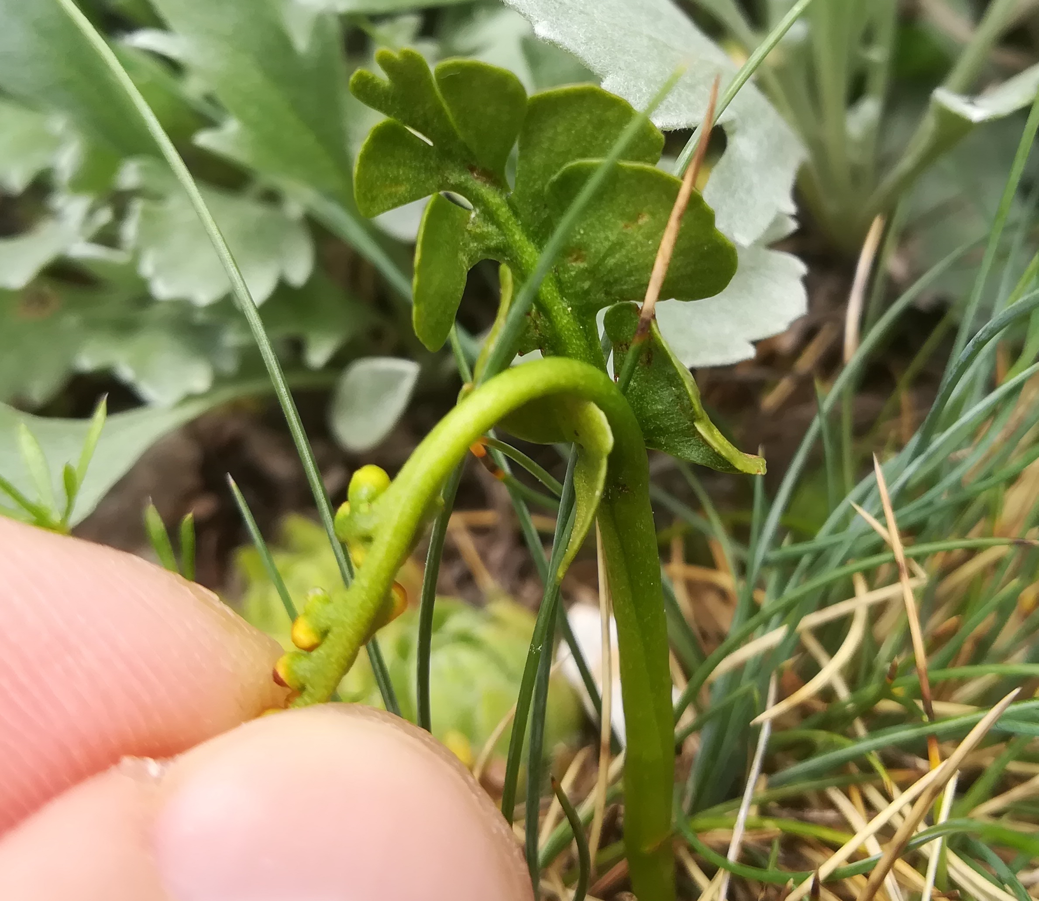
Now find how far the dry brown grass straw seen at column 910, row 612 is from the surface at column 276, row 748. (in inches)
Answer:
The distance from the surface at column 276, row 748 to the dry brown grass straw seen at column 910, row 612 is 1.6 in.
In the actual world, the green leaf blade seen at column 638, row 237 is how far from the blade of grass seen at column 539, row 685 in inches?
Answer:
A string stretched from the green leaf blade seen at column 638, row 237 to the blade of grass seen at column 539, row 685 would measure 1.2 in.
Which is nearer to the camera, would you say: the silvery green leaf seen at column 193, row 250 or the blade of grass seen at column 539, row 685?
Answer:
Of the silvery green leaf seen at column 193, row 250 and the blade of grass seen at column 539, row 685, nearest the camera position is the blade of grass.
